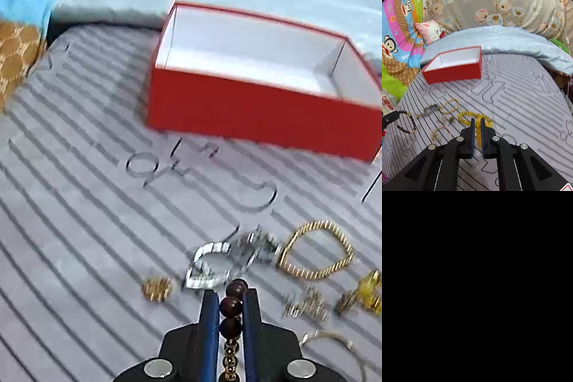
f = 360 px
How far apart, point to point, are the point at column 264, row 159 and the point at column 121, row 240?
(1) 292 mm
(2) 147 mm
(2) 147 mm
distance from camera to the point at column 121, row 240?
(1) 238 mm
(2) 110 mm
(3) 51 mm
(1) 238 mm
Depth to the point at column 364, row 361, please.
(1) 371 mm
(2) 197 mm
(2) 197 mm
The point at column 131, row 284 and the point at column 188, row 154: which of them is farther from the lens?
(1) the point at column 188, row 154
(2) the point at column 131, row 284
(1) the point at column 188, row 154
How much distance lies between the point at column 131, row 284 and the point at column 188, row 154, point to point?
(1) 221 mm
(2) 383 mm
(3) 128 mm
(3) 128 mm
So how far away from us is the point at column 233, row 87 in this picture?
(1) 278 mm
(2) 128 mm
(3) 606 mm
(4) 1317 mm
(1) 278 mm
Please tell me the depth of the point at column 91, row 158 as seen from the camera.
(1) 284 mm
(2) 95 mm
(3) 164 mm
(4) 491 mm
(1) 284 mm
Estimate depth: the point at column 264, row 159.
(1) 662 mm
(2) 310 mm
(2) 310 mm
